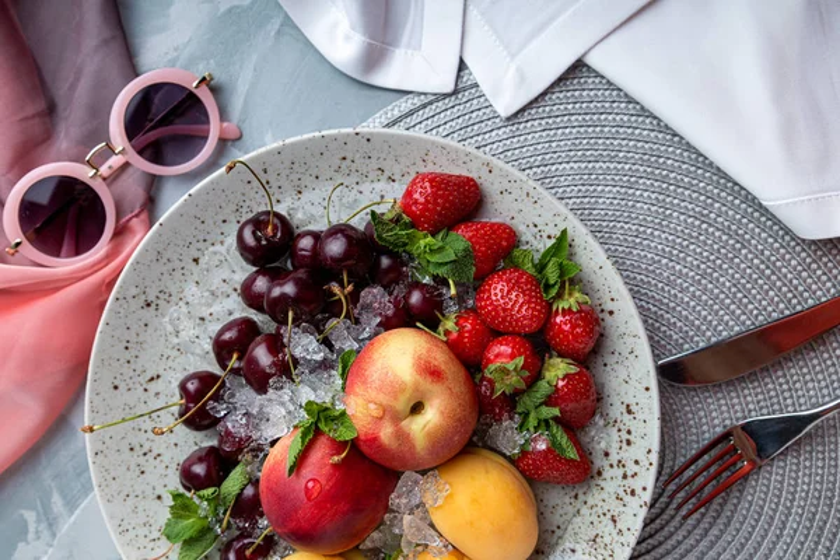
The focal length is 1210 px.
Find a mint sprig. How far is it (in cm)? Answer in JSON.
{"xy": [427, 248], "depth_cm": 60.1}
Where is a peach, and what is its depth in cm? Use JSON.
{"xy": [410, 401], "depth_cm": 58.2}
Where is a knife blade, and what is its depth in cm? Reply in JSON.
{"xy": [751, 347], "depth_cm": 63.4}
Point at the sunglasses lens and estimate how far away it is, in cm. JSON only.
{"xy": [62, 217], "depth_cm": 68.9}
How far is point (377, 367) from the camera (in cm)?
58.8
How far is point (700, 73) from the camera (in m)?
0.64
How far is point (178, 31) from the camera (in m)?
0.70
